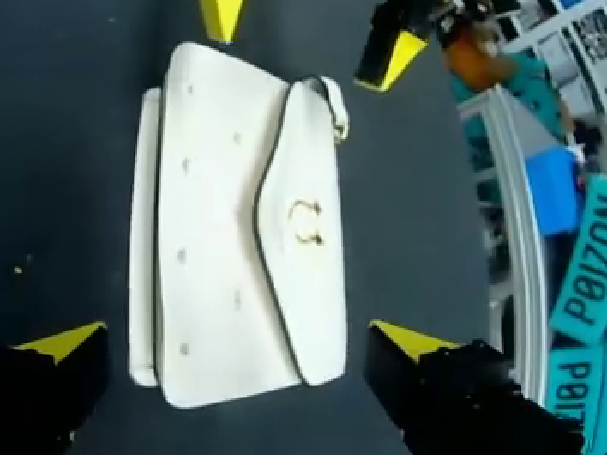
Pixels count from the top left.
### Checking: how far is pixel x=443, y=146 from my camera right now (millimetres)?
464 millimeters

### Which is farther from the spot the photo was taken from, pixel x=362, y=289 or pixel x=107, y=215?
Pixel x=362, y=289

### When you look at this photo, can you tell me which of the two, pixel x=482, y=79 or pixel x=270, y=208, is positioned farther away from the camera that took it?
Pixel x=482, y=79

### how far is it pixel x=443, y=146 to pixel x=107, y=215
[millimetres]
423 millimeters

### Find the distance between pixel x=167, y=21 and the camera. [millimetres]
243 millimeters

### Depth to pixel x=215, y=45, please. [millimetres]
267 millimeters

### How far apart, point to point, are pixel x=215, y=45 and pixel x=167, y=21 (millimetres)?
46 millimeters

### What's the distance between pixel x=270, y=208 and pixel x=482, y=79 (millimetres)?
2181 millimeters

